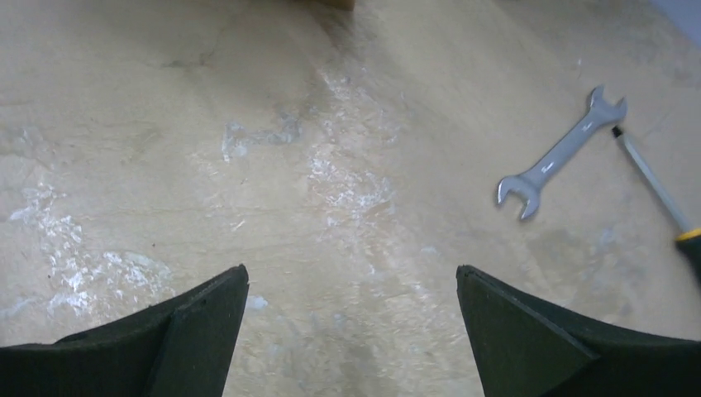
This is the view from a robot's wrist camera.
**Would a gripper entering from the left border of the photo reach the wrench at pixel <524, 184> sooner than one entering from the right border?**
no

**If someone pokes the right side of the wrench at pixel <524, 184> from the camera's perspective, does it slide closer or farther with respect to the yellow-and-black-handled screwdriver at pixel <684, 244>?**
farther

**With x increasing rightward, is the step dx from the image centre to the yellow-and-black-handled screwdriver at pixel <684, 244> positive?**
yes

